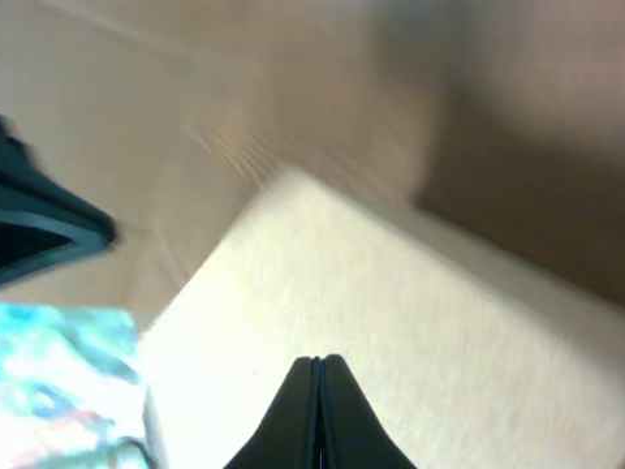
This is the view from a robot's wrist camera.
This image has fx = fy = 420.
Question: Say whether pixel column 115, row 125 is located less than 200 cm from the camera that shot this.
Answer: yes

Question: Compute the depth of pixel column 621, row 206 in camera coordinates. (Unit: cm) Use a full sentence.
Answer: The depth of pixel column 621, row 206 is 18.5 cm.

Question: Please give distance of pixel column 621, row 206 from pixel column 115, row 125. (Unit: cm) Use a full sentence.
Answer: Taking depth into account, pixel column 621, row 206 and pixel column 115, row 125 are 89.0 cm apart.

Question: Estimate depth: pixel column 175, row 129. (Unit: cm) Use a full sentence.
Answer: Pixel column 175, row 129 has a depth from the camera of 90.7 cm.

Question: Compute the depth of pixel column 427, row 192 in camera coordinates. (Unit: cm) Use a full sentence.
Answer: Looking through the camera, pixel column 427, row 192 is about 28.3 cm away.

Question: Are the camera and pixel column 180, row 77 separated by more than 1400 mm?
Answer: no

